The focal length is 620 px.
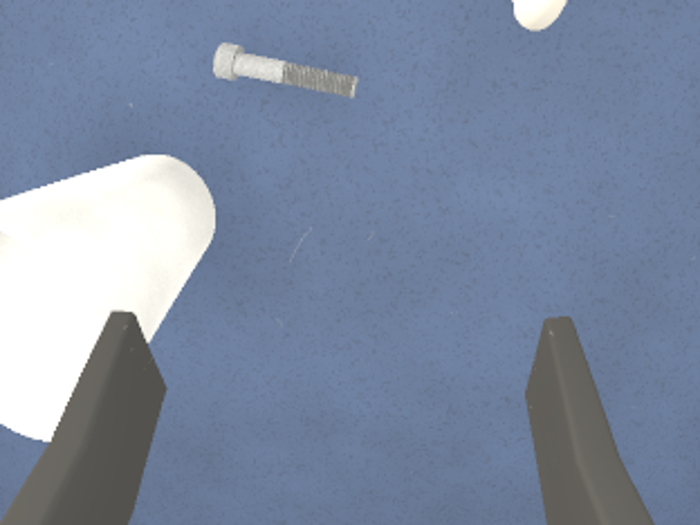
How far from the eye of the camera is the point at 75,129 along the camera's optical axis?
0.232 metres

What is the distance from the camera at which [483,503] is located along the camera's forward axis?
27.8 centimetres

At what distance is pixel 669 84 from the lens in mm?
192

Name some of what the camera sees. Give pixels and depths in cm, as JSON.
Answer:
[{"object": "bolt", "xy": [279, 70], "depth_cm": 20.1}, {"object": "cup", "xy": [28, 308], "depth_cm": 18.8}]

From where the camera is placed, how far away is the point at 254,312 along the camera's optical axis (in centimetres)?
25.1

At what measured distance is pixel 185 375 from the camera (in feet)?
0.887

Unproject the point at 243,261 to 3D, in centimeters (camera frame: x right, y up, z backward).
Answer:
(-4.2, 0.0, -24.3)

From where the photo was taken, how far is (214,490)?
0.298 meters

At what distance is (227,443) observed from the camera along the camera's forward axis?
0.927 ft

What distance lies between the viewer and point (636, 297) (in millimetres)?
226
